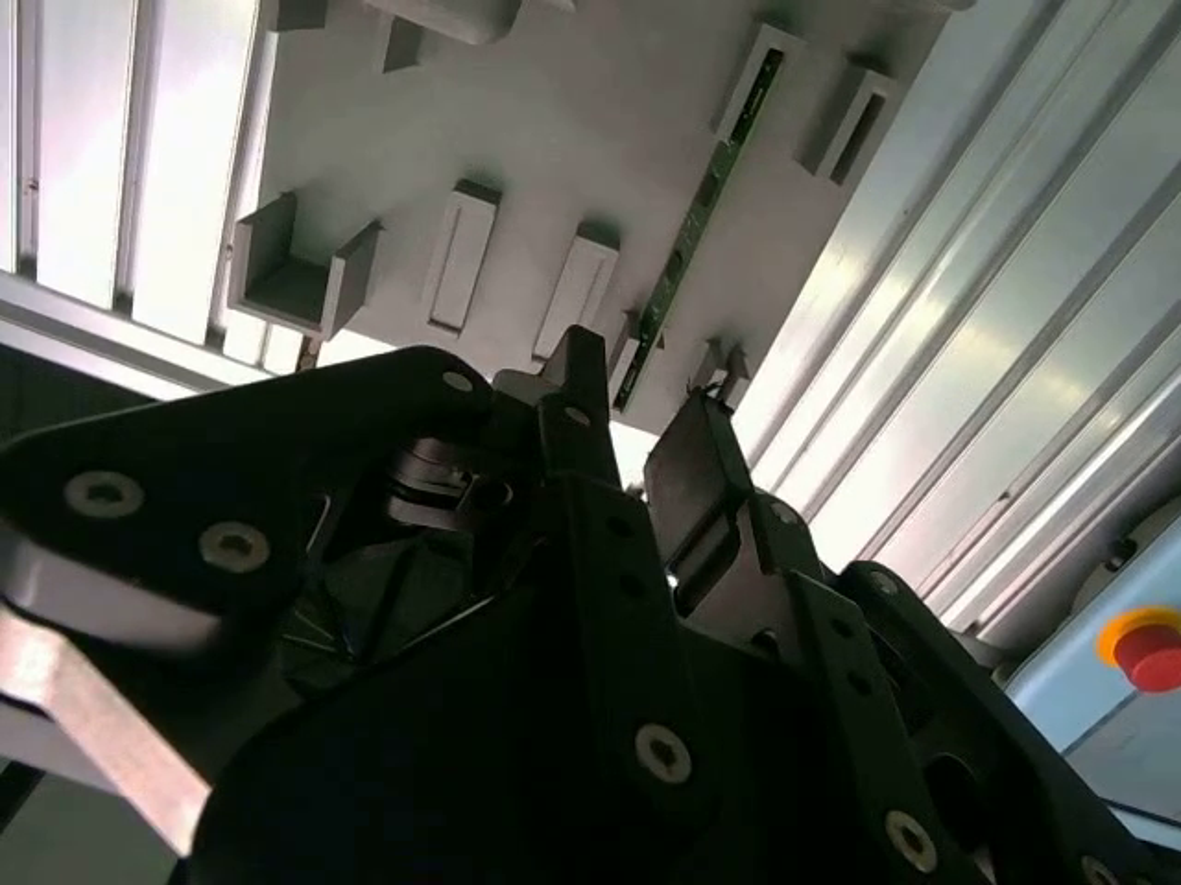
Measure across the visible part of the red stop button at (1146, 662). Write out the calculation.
Actual span: about 2.9 cm
Endpoints: (1146, 625), (1146, 692)
Span in pixels = 692 - 625 = 67 px
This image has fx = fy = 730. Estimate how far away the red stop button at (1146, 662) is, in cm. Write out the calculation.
Distance = focal length * actual span / span in pixels = 730 * 2.9 / 67 = 31.6 cm
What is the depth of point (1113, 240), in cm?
27.6
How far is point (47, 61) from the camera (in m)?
0.26
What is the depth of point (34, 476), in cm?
6.4
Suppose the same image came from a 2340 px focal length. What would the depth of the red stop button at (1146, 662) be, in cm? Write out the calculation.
Distance = focal length * actual span / span in pixels = 2340 * 2.9 / 67 = 101.3 cm
